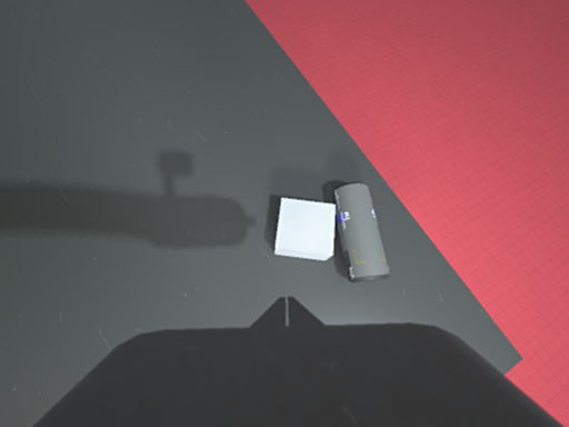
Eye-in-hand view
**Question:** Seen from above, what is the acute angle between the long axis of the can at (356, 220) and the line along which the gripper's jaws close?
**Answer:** 86°

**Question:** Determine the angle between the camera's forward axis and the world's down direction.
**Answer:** 20°

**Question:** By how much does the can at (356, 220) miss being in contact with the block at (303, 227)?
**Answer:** 5 millimetres

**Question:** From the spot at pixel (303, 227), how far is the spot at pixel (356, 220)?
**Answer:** 70 millimetres

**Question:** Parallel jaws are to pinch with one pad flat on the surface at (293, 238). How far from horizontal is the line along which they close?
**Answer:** 90°

